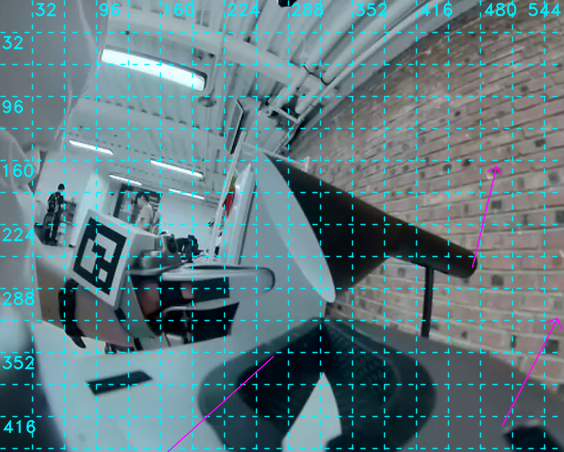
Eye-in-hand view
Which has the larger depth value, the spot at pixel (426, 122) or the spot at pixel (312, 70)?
From the camera's viewpoint, the farther of the spot at pixel (426, 122) and the spot at pixel (312, 70) is the spot at pixel (312, 70).
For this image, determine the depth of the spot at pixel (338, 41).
The spot at pixel (338, 41) sits 106.5 centimetres from the camera.
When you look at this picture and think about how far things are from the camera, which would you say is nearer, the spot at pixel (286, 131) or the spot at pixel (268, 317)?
Weighing the spot at pixel (286, 131) against the spot at pixel (268, 317) for camera distance, the nearer is the spot at pixel (268, 317).
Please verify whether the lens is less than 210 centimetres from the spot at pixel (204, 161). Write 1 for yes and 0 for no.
0
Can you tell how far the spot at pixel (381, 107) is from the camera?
The camera sees the spot at pixel (381, 107) at a depth of 97.1 centimetres.
